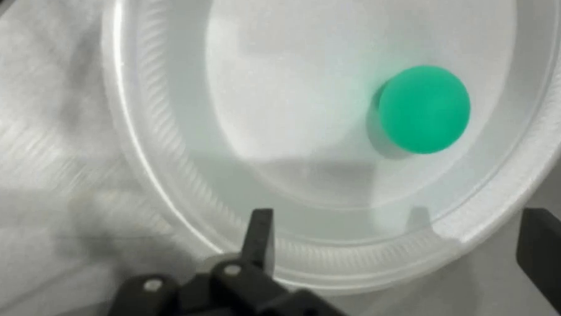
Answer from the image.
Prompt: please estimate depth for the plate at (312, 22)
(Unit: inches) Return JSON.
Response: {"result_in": 7.8}

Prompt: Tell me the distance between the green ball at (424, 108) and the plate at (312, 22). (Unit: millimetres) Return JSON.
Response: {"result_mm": 61}

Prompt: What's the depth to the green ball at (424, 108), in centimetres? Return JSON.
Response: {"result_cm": 19.2}

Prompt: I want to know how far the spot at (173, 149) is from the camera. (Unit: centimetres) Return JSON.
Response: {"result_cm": 18.9}

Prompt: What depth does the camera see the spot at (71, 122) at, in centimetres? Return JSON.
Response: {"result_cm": 19.0}

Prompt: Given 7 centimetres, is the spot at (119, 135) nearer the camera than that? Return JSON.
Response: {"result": false}

